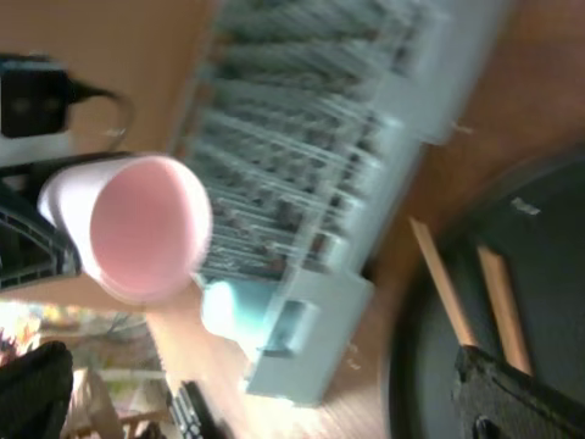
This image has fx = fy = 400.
[INFO] point (542, 124) distance from lens (millimetres): 327
[INFO] estimated depth of point (534, 322) (millimetres): 298
[INFO] point (250, 134) z-depth (millimetres): 649
